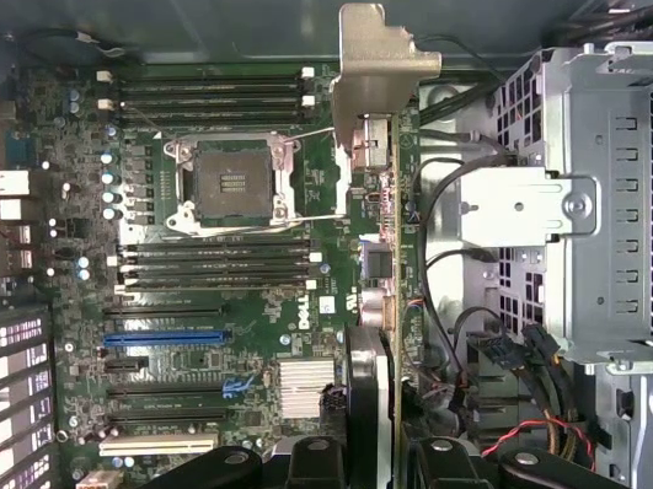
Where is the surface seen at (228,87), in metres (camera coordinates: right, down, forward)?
(-0.072, -0.115, 0.362)

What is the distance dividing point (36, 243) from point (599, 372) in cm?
39.1

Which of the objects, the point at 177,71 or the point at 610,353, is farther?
the point at 177,71

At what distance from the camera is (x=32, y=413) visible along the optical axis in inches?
13.40

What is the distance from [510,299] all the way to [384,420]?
0.25 meters

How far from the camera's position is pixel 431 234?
37.2 centimetres

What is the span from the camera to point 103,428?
361mm

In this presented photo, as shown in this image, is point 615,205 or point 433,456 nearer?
point 433,456

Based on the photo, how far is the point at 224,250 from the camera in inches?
14.27

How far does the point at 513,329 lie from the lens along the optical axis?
0.34 metres

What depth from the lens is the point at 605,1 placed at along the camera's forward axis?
0.27m

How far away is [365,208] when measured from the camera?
0.36 meters

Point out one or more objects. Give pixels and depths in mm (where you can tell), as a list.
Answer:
- loose cables [442,322]
- silver-beige bracket [369,68]
- metal drive cage [609,209]: 282 mm
- motherboard [203,270]: 363 mm
- gpu [373,381]: 131 mm

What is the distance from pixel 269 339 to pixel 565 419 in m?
0.21

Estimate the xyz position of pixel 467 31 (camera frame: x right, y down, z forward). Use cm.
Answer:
(9.2, -13.9, 31.5)

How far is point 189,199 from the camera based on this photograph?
0.36m

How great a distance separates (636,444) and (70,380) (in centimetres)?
38.6

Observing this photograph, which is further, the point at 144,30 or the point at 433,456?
the point at 144,30
